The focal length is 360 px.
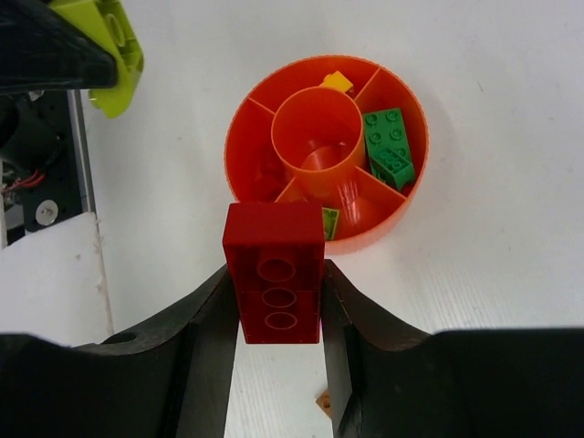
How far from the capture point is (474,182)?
12.76 inches

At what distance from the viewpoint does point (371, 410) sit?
0.060 metres

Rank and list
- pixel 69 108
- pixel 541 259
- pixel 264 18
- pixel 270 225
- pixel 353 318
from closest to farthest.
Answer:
pixel 353 318 < pixel 270 225 < pixel 541 259 < pixel 264 18 < pixel 69 108

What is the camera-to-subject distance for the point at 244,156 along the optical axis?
0.300 metres

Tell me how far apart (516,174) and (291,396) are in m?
0.280

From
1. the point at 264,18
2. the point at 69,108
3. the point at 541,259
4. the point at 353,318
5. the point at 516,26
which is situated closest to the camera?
the point at 353,318

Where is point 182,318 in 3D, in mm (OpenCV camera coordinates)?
(-27, 23, 87)

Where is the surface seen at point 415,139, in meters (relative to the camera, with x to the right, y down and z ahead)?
(0.090, -0.061, 0.265)

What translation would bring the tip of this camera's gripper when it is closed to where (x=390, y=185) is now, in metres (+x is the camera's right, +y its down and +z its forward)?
(0.076, -0.046, 0.116)

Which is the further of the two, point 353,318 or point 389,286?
point 389,286

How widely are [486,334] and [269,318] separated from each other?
0.369 feet

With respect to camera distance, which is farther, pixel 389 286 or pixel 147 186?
pixel 147 186

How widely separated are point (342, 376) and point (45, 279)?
43.2 cm

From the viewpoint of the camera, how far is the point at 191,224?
375 millimetres

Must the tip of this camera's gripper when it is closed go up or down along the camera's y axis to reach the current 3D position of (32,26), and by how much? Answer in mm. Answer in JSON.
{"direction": "up", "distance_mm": 91}

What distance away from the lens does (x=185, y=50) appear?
1.397ft

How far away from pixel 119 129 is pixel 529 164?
43.1 centimetres

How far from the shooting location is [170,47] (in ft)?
1.417

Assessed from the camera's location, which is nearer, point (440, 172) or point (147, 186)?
point (440, 172)

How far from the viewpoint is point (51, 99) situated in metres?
0.447

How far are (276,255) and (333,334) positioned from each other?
3.3cm

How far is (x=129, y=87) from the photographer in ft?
0.526

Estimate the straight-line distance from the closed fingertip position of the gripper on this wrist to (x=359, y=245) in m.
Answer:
0.142

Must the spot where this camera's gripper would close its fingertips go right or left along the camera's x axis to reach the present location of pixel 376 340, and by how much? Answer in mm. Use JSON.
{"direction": "right", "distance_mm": 21}

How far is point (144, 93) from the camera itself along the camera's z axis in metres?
0.425

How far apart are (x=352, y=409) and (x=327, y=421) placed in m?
0.275

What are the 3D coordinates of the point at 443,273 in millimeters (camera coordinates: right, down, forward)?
(130, 45, 313)
